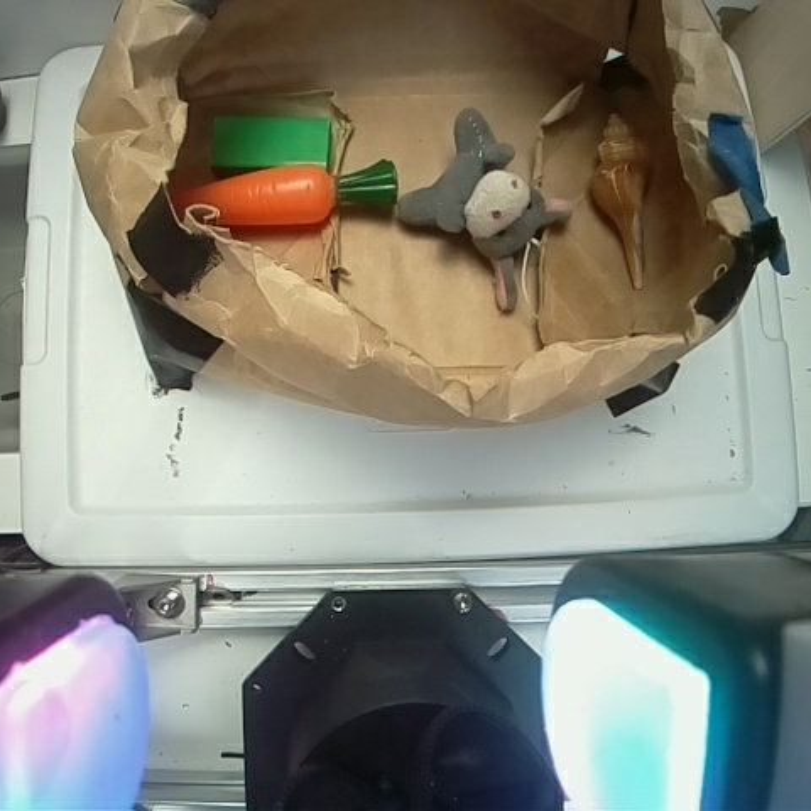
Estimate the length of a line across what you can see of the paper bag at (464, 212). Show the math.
Real size ≈ 22.4 cm
Edges: (93, 212), (745, 212)
Size in pixels = 745 - 93 = 652 px
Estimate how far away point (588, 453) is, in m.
0.284
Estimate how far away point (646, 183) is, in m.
0.267
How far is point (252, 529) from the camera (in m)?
0.286
